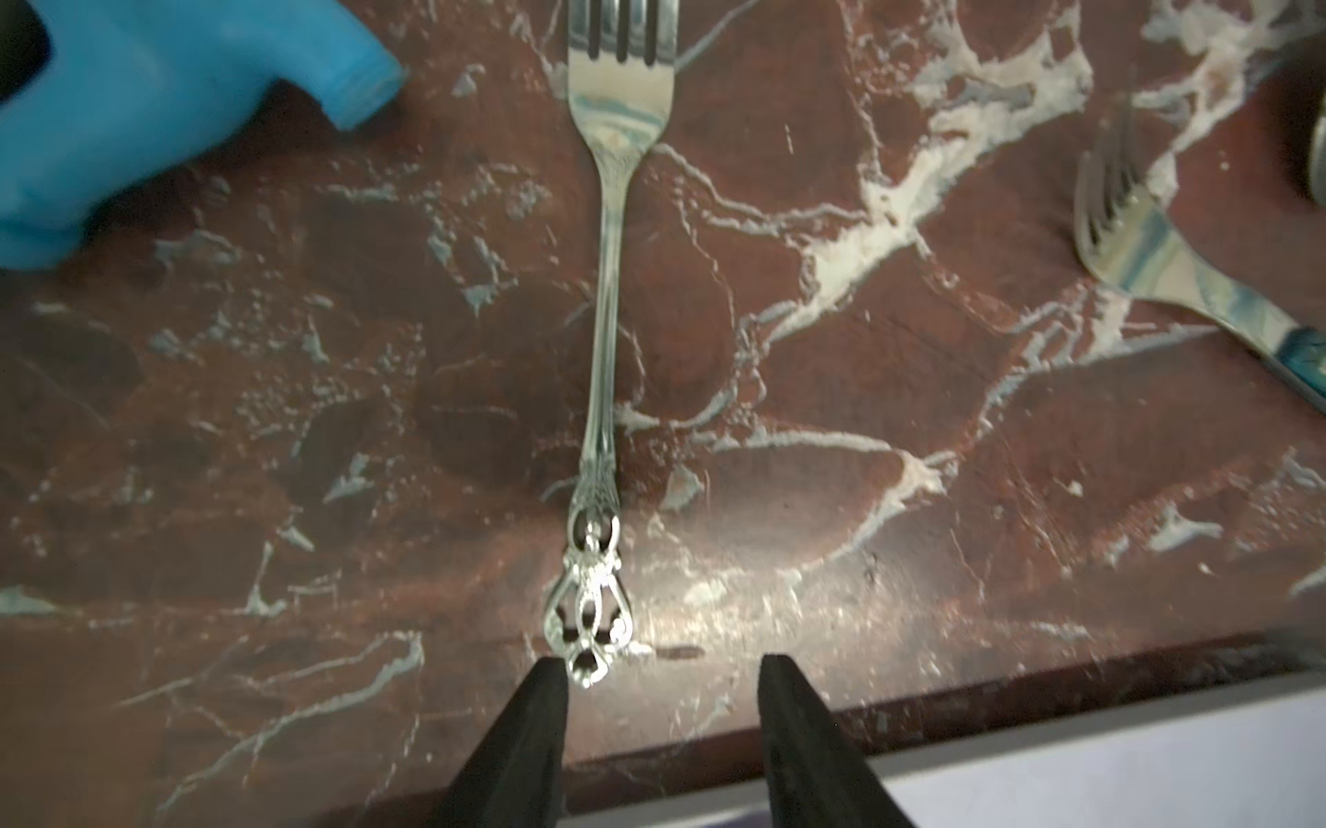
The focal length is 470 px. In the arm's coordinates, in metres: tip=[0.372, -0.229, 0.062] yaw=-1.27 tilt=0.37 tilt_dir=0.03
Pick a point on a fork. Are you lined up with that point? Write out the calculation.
Fork: at (619, 32)
Going straight down, the gripper lands at: (647, 573)
Error right in the picture ≈ -0.007 m
Error up in the picture ≈ 0.137 m
Picture right, in the arm's axes = (cos(yaw), sin(yaw)) = (cos(-1.27), sin(-1.27)) = (0.296, -0.955)
Picture up, in the arm's axes = (-sin(yaw), cos(yaw)) = (0.955, 0.296)
Move = error right × picture right + error up × picture up = -0.007 × (0.296, -0.955) + 0.137 × (0.955, 0.296) = (0.129, 0.047) m
New position = tip + move = (0.372, -0.229) + (0.129, 0.047) = (0.501, -0.182) m
Distance to move = √(0.129² + 0.047²) = 0.137 m
Lined up (within 0.02 m)? 0.137 ≥ 0.02, so no
